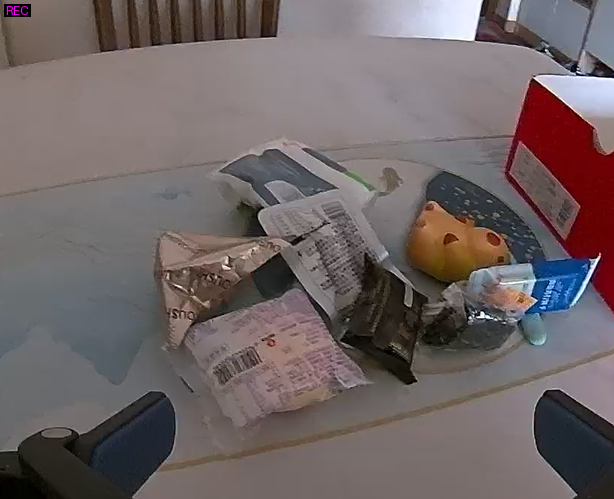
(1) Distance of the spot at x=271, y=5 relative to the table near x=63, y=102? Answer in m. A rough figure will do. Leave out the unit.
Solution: 0.80
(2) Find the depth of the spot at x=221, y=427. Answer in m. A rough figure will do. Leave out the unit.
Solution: 0.31
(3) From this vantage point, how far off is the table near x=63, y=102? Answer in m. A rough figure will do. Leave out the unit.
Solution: 0.60
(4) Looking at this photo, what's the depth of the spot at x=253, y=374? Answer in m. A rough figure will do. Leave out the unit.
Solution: 0.30
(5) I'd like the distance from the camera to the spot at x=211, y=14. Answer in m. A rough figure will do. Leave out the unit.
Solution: 1.26
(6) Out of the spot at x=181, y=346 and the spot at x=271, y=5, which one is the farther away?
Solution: spot at x=271, y=5
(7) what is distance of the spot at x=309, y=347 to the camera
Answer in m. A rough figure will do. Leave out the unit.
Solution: 0.31
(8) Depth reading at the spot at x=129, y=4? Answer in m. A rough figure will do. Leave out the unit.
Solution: 1.13
